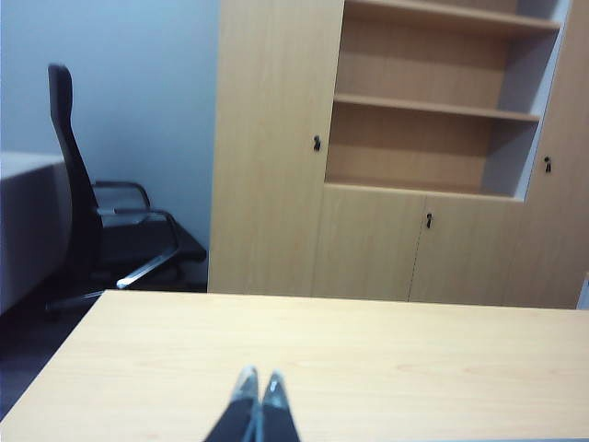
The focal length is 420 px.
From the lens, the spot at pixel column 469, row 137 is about 2446 mm away.
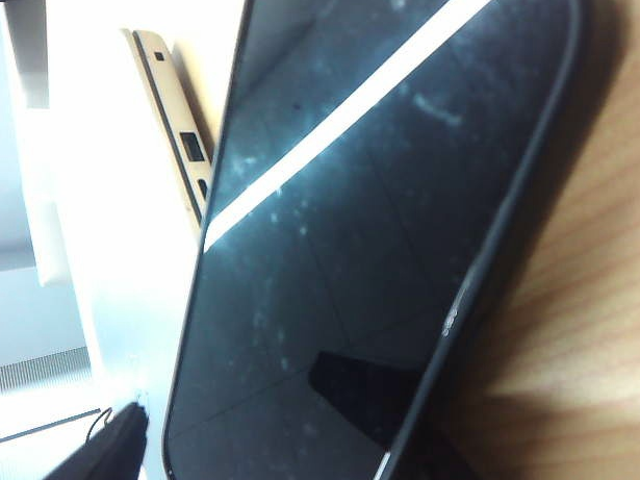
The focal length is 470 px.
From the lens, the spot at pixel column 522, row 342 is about 81 mm away.
